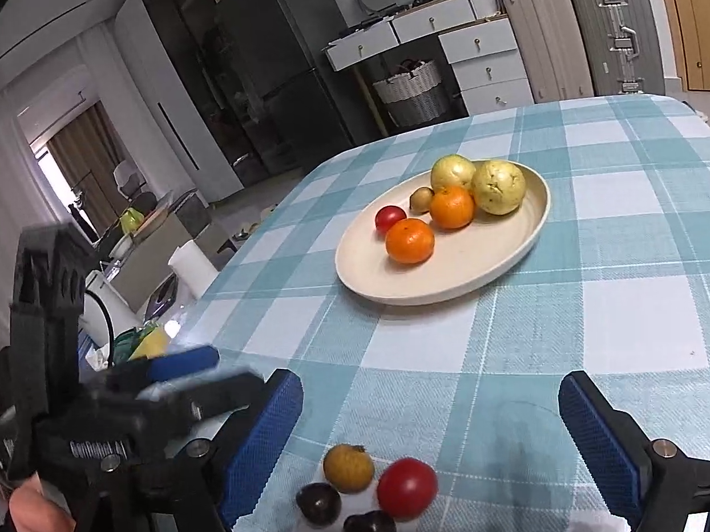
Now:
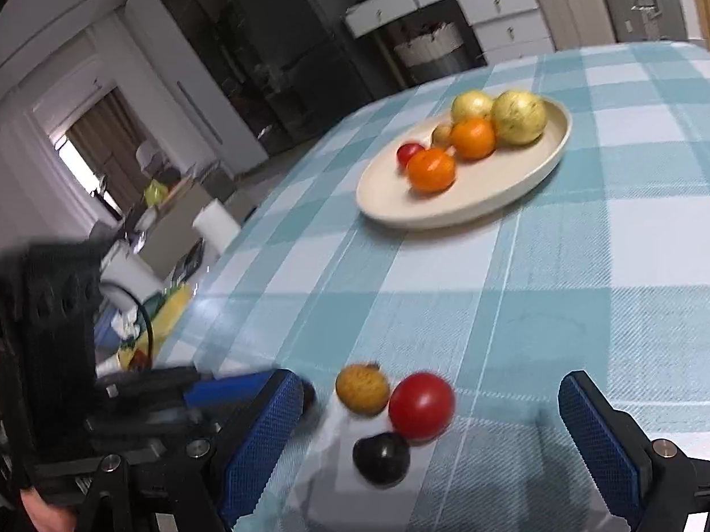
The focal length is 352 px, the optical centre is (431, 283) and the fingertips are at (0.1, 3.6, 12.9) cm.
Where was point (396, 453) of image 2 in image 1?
[384, 528]
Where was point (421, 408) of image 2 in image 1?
[406, 491]
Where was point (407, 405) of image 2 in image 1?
[393, 488]
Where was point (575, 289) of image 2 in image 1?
[549, 375]
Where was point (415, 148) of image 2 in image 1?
[394, 213]
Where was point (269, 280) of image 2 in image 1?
[248, 338]
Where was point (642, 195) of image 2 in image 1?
[617, 276]
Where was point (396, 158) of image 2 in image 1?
[375, 221]
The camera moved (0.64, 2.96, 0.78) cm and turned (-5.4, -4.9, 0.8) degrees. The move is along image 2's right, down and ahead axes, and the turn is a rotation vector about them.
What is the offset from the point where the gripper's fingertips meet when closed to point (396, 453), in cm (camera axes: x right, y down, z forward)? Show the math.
Same point in image 1: (384, 528)
Lens distortion: too large to triangulate
Depth ~ 13.2 cm
Right of the camera ~ -1.4 cm
Down from the camera ~ 7.0 cm
From the fingertips = (right, down, depth) - fingertips = (-1.4, 7.0, 13.2) - (0.1, 3.6, 12.9) = (-1.5, 3.4, 0.3) cm
If I closed now, would that point be between the fingertips? no
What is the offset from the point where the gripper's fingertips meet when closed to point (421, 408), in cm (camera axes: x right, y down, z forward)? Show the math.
Same point in image 1: (406, 491)
Lens distortion: too large to triangulate
Depth ~ 13.7 cm
Right of the camera ~ -0.4 cm
Down from the camera ~ 5.1 cm
From the fingertips = (right, down, depth) - fingertips = (-0.4, 5.1, 13.7) - (0.1, 3.6, 12.9) = (-0.5, 1.5, 0.8) cm
If I closed now, would that point be between the fingertips? maybe
